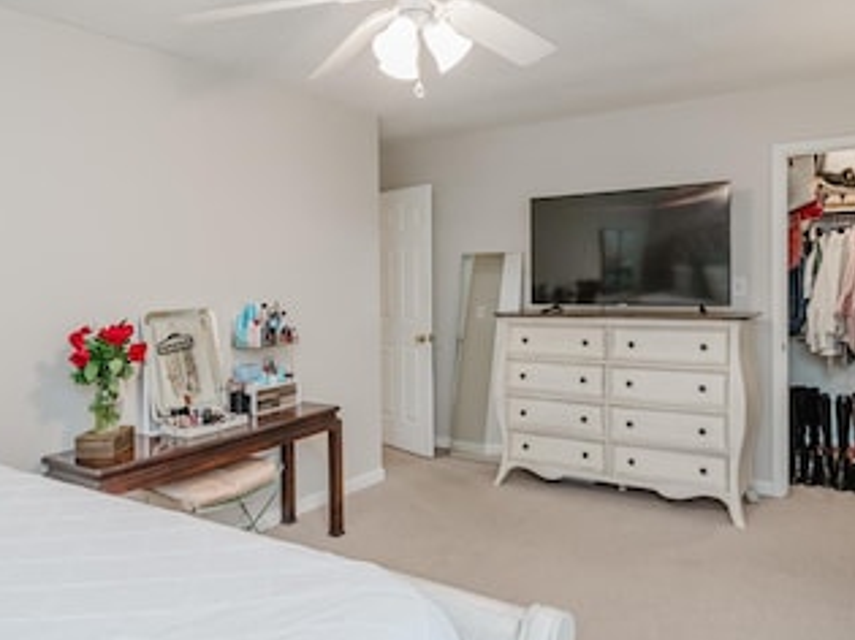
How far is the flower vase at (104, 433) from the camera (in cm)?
279.5
